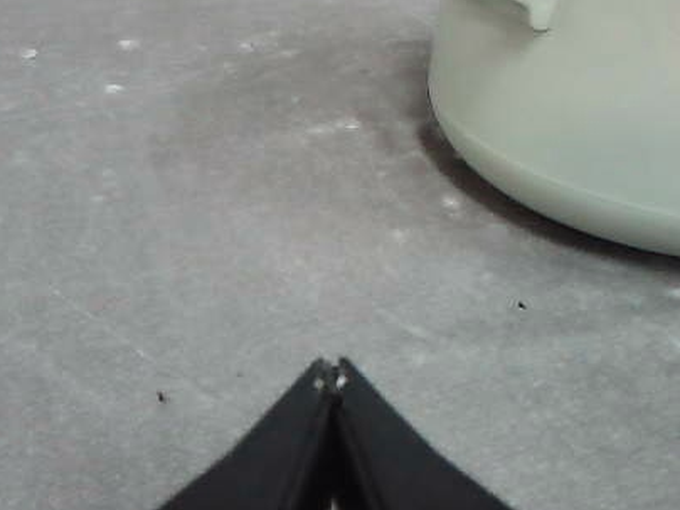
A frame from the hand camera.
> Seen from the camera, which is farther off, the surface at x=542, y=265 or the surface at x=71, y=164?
surface at x=71, y=164
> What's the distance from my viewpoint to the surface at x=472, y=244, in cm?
34.4
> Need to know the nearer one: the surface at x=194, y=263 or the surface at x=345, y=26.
surface at x=194, y=263
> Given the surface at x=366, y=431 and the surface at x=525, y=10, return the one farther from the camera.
surface at x=525, y=10
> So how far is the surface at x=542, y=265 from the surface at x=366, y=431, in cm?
24.7
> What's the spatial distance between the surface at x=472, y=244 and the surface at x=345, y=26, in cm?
27.5
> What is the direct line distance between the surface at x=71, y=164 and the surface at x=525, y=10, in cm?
23.6
